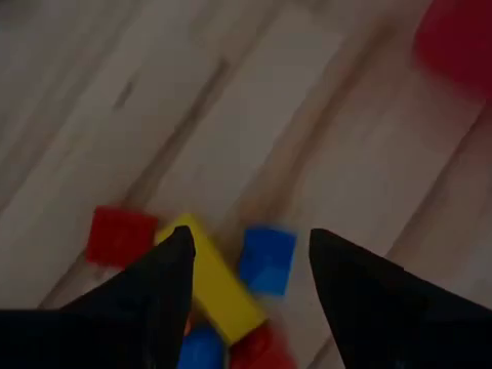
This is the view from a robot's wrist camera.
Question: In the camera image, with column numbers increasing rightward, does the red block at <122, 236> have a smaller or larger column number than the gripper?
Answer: Smaller

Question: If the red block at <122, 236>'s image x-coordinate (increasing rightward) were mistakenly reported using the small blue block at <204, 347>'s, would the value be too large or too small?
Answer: Too large

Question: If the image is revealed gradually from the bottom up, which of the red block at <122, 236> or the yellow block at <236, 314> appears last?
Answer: The red block

